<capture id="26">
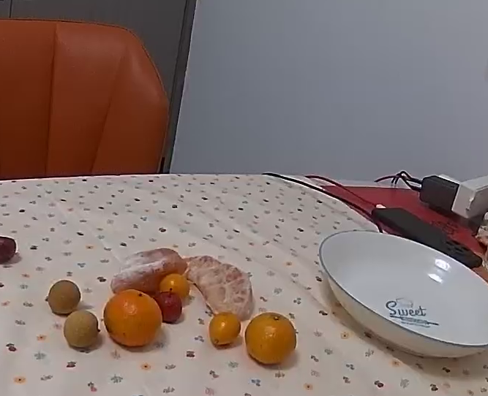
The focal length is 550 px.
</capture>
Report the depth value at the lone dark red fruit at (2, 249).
17.3 inches
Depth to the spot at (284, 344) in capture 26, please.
15.4 inches
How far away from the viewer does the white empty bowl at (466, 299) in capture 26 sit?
21.2 inches
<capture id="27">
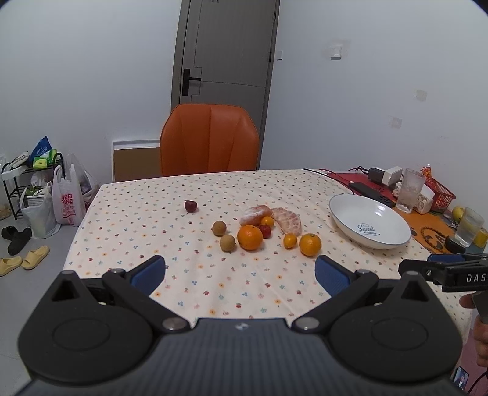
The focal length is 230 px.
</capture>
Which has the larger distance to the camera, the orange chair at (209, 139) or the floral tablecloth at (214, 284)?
the orange chair
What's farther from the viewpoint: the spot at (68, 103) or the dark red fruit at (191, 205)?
the spot at (68, 103)
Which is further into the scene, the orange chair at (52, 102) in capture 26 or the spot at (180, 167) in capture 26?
the spot at (180, 167) in capture 26
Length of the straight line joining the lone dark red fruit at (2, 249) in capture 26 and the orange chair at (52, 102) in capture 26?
29.0 inches
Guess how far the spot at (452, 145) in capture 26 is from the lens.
46.5 inches
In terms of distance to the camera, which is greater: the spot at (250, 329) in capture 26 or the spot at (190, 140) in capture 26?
the spot at (190, 140) in capture 26
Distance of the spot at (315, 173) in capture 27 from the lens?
29.6 inches
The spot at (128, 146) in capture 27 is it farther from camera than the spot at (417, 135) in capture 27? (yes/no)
yes
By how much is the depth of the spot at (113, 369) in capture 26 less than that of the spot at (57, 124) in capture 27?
39.3 inches
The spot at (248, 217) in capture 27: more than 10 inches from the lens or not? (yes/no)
yes
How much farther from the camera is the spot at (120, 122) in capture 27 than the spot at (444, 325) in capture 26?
43.4 inches
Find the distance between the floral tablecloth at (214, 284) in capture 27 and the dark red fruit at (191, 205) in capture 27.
7.7 inches
